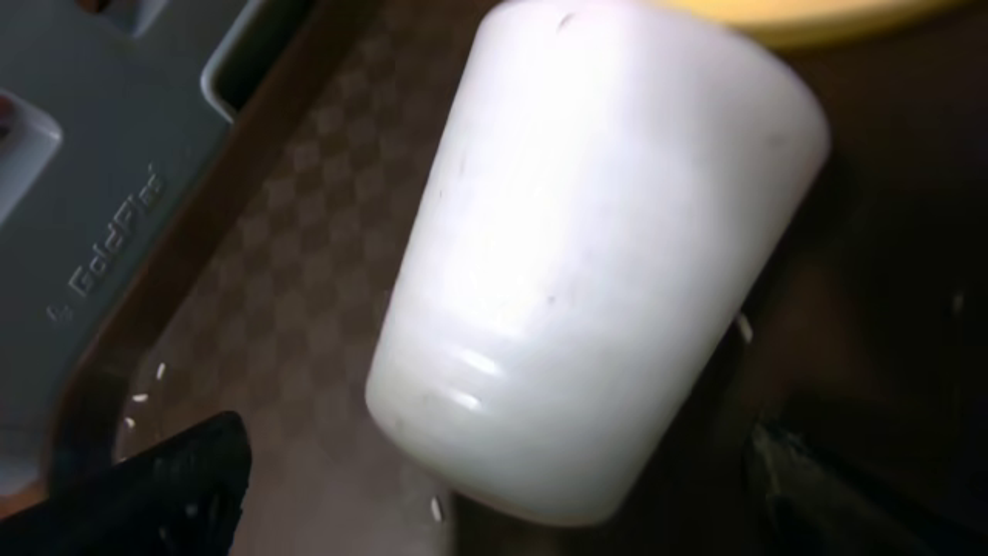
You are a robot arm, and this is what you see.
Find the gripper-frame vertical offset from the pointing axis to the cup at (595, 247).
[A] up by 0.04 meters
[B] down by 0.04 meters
A
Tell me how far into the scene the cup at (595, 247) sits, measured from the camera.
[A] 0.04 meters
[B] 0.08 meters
B
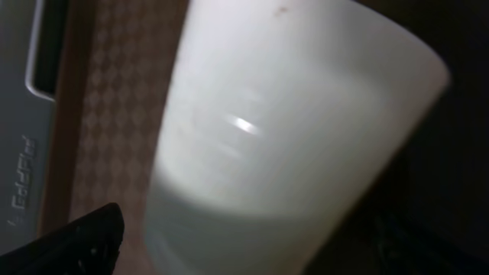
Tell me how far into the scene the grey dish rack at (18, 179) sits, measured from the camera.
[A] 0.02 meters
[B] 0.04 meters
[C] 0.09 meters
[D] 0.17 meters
D
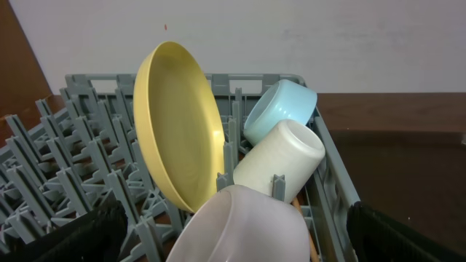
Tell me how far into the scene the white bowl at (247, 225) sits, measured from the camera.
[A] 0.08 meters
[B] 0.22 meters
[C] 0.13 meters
C
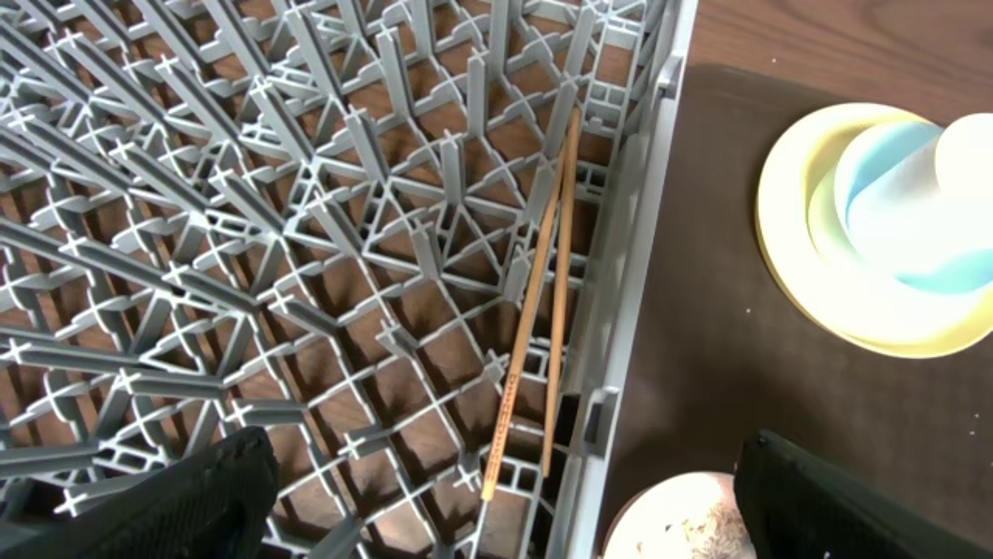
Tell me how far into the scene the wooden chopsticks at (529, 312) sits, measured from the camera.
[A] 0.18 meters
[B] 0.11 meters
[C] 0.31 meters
C
